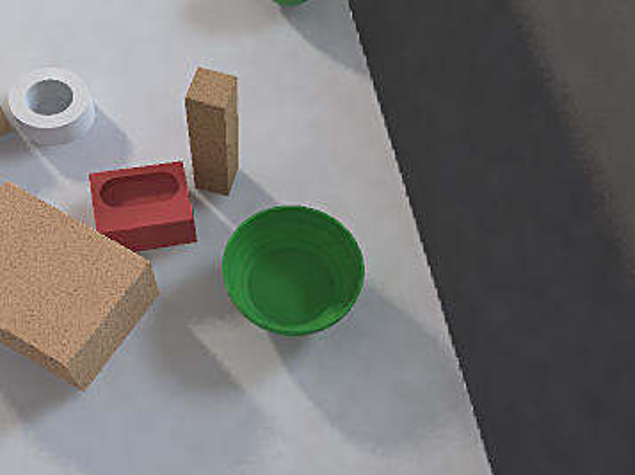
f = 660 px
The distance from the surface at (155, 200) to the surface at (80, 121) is 8.9 cm.
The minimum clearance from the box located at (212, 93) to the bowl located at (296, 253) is 3.9 cm.
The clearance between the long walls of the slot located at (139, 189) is 2.3 cm.
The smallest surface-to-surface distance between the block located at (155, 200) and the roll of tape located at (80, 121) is 5.1 cm.
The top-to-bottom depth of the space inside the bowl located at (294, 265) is 2.8 cm.
